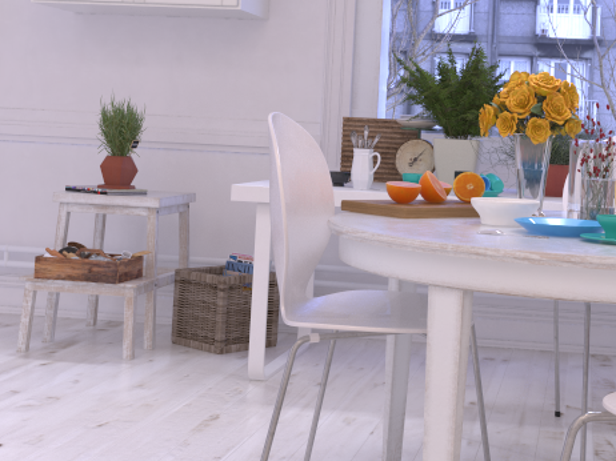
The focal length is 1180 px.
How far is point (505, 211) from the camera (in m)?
2.471
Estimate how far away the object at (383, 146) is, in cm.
439.5
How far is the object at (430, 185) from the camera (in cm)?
274.8
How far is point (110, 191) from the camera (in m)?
4.352
